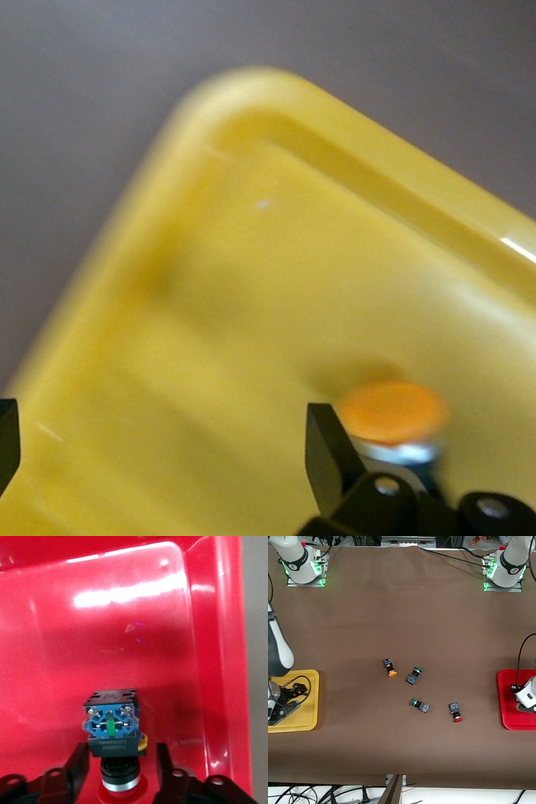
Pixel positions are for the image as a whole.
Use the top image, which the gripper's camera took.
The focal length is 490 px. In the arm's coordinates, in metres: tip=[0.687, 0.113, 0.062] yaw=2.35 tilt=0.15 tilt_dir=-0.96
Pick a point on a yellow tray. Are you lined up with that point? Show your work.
Yellow tray: pixel (208, 131)
Where the gripper would land: (193, 353)
Offset right in the picture ~ 0.011 m
Offset up in the picture ~ 0.096 m
Picture right, in the arm's axes = (cos(yaw), sin(yaw)) = (cos(2.35), sin(2.35)) = (-0.703, 0.711)
Picture up, in the arm's axes = (-sin(yaw), cos(yaw)) = (-0.711, -0.703)
Move = offset right * picture right + offset up * picture up = 0.011 * (-0.703, 0.711) + 0.096 * (-0.711, -0.703) = (-0.076, -0.060) m
Target = tip + move = (0.687, 0.113) + (-0.076, -0.060) = (0.611, 0.053) m
Distance to move = sqrt((-0.076)**2 + (-0.060)**2) = 0.097 m
Lined up (within 0.02 m)? 0.097 >= 0.02, so no
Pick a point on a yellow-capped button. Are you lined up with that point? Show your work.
Yellow-capped button: pixel (396, 415)
Where the gripper would land: (193, 353)
Offset right in the picture ~ 0.083 m
Offset up in the picture ~ -0.013 m
Picture right, in the arm's axes = (cos(yaw), sin(yaw)) = (cos(2.35), sin(2.35)) = (-0.703, 0.711)
Picture up, in the arm's axes = (-sin(yaw), cos(yaw)) = (-0.711, -0.703)
Move = offset right * picture right + offset up * picture up = 0.083 * (-0.703, 0.711) + (-0.013) * (-0.711, -0.703) = (-0.049, 0.068) m
Target = tip + move = (0.687, 0.113) + (-0.049, 0.068) = (0.638, 0.181) m
Distance to move = sqrt((-0.049)**2 + 0.068**2) = 0.084 m
Lined up (within 0.02 m)? 0.084 >= 0.02, so no
